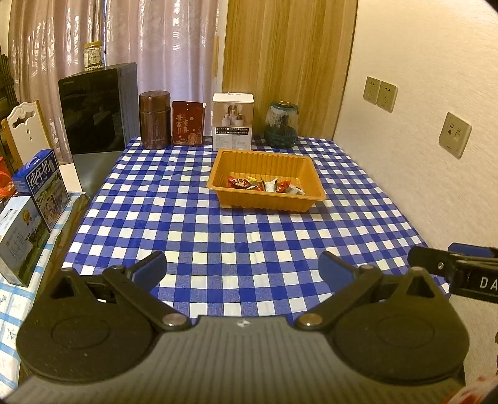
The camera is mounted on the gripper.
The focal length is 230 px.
Operator: Which way should I slide the picture under the crop box to centre the brown canister near column 154, row 103, right or left?
A) left
B) right
Robot: B)
Operator: Does hugging the right side of the frame give more or less clearance from the black appliance near column 99, row 101 than hugging the left side?
A) less
B) more
Robot: B)
